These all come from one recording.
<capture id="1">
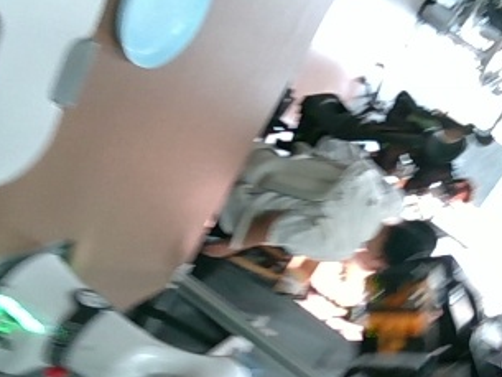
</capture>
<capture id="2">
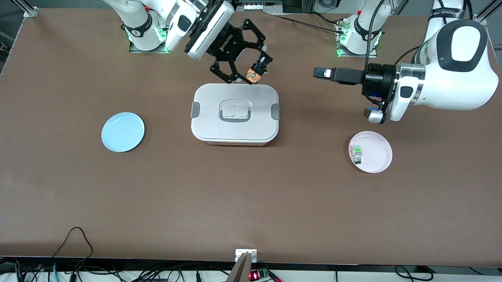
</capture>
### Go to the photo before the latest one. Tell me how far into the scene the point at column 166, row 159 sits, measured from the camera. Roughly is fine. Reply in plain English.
1.3 m, roughly.

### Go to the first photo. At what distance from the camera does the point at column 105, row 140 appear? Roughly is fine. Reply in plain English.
Depth: 1.0 m.

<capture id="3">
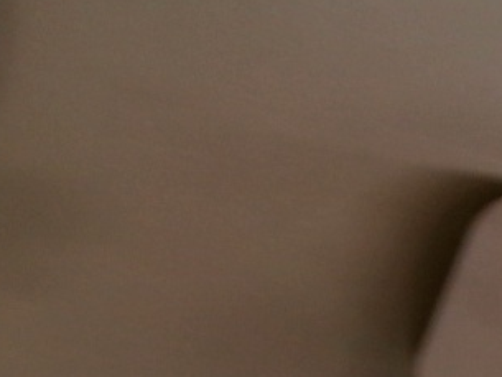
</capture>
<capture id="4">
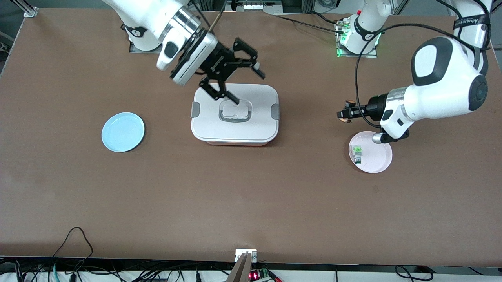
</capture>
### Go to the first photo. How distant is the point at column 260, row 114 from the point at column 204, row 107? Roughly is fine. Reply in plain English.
Estimated: 0.3 m.

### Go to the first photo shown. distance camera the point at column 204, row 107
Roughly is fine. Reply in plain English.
It's about 1.3 m away.

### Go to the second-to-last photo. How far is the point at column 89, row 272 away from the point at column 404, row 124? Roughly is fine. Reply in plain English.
It comes to 0.2 m.

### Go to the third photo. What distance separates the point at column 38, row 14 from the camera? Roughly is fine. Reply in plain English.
The depth is 0.4 m.

